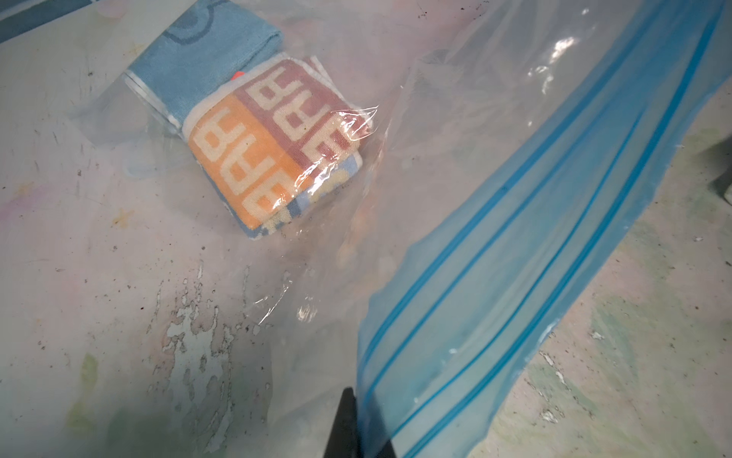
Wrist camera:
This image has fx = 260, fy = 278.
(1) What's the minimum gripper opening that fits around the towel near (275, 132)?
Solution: 11.4cm.
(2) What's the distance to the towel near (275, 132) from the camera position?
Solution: 18.9cm.
